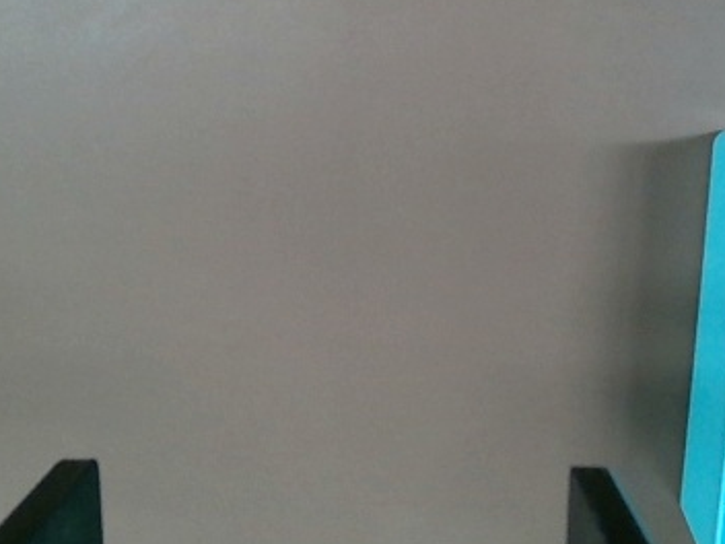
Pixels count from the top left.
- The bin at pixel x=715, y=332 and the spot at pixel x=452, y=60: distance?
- It comes to 26.9cm.
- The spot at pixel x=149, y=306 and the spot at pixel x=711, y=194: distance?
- It comes to 43.2cm.
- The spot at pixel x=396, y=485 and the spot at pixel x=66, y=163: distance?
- It comes to 35.7cm.
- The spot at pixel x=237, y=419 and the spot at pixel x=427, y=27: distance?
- It comes to 33.5cm.
